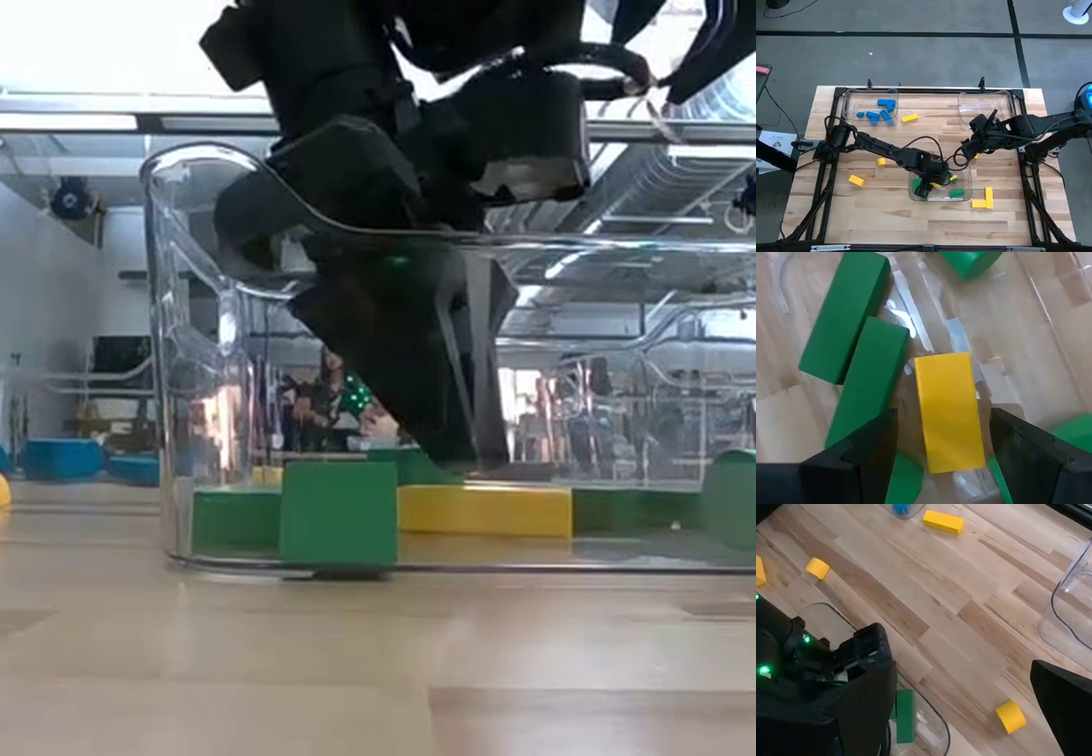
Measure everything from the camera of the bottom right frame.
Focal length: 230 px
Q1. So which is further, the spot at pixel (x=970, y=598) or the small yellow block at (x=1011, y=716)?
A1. It would be the spot at pixel (x=970, y=598).

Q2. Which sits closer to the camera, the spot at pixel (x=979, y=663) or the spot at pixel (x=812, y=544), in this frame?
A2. Looks like the spot at pixel (x=979, y=663).

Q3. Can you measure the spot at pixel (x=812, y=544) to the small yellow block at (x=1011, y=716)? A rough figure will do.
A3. About 49 centimetres.

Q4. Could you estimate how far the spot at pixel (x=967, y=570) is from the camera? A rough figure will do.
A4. 40 centimetres, roughly.

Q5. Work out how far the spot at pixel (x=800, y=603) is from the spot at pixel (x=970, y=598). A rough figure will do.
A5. About 32 centimetres.

